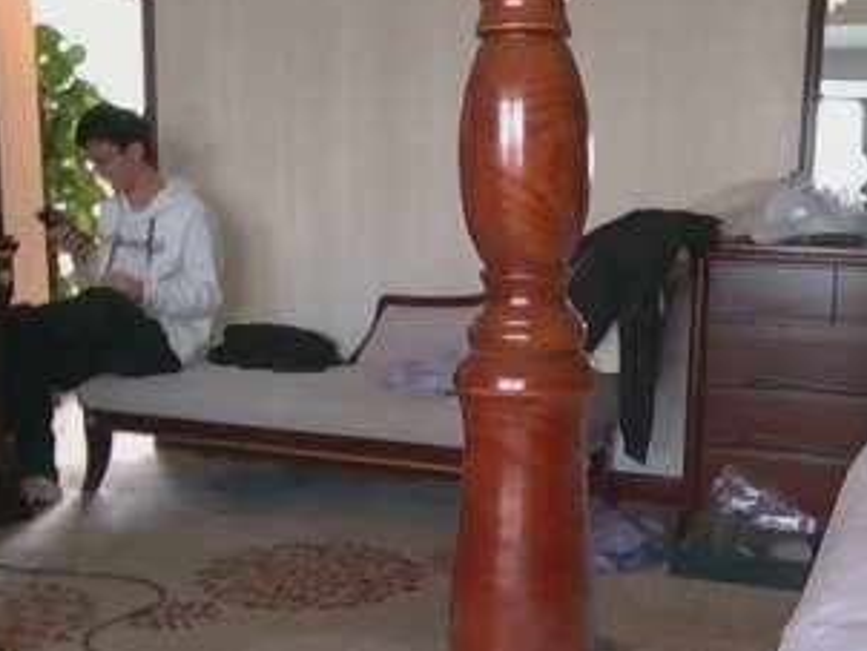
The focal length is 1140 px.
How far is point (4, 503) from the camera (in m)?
3.28
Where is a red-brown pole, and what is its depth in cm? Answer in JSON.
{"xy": [523, 382], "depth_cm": 68.2}
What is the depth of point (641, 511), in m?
3.52
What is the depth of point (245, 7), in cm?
406.0
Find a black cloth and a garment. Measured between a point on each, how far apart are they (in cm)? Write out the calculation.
Black cloth: pixel (64, 342), depth ≈ 343.1 cm
Garment: pixel (159, 242), depth ≈ 360.8 cm
Gap in the image plane ≈ 40.6 cm
Depth gap = 360.8 − 343.1 = 17.7 cm
Distance = √(gap in the image plane² + depth gap²) = √(40.6² + 17.7²) = 44.3 cm
